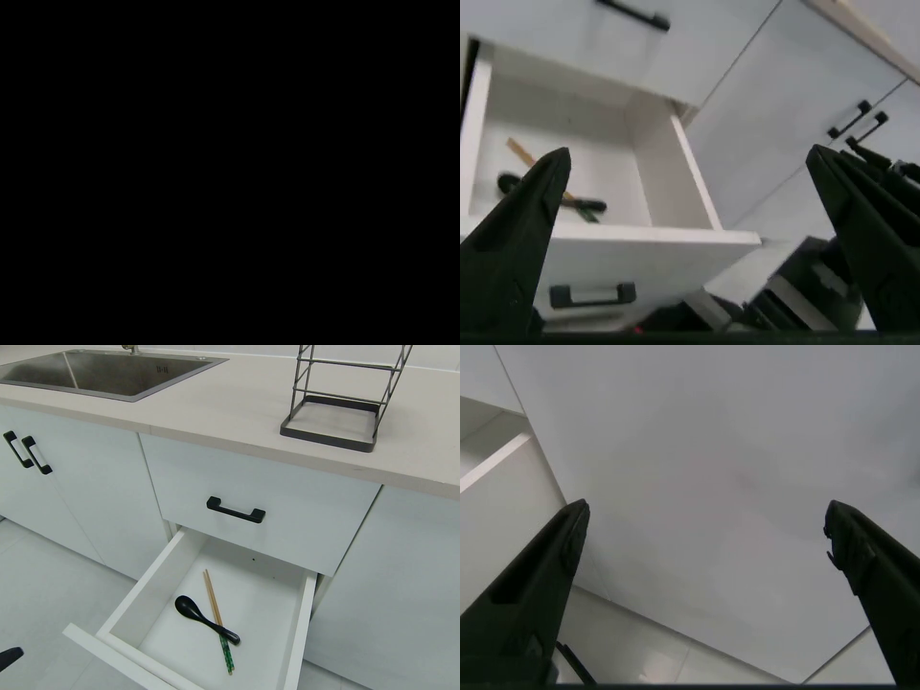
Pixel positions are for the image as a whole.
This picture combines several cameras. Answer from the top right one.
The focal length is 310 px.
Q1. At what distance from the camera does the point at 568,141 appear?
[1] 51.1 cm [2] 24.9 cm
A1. [1] 51.1 cm

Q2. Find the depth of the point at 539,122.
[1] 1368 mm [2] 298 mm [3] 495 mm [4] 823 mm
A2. [3] 495 mm

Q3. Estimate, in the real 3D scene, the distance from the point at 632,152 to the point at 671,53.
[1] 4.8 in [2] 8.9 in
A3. [2] 8.9 in

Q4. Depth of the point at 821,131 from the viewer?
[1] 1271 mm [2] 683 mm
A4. [2] 683 mm

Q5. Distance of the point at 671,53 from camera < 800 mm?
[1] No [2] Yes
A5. [2] Yes

